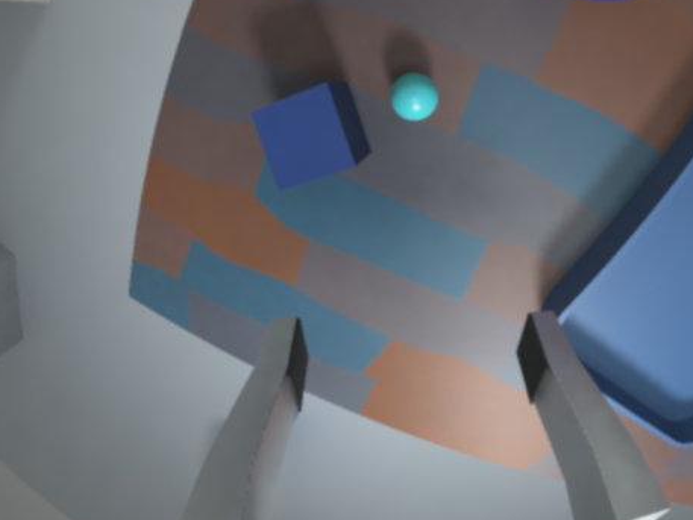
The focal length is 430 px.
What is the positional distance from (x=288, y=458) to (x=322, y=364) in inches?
63.47

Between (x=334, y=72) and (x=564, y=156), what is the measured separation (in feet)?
0.494

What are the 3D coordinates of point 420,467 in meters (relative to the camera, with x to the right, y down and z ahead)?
(0.276, 0.837, 1.579)

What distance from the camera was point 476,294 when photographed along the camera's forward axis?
281mm

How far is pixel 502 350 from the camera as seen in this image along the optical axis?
29.4 centimetres

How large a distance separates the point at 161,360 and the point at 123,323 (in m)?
0.219

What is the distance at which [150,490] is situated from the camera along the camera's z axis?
223.0cm

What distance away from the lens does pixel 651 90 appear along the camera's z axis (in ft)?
0.657

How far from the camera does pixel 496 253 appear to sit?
266mm

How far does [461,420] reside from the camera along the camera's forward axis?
0.328 m

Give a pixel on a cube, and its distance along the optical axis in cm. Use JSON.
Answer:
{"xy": [311, 134], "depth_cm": 21.7}

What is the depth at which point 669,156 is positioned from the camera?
0.676 feet

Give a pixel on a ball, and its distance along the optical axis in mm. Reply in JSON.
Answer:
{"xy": [414, 96], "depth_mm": 215}

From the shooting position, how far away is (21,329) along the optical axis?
6.357 ft

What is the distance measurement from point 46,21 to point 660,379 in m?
1.966

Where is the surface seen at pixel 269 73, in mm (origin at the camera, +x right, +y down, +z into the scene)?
(-51, -117, 254)
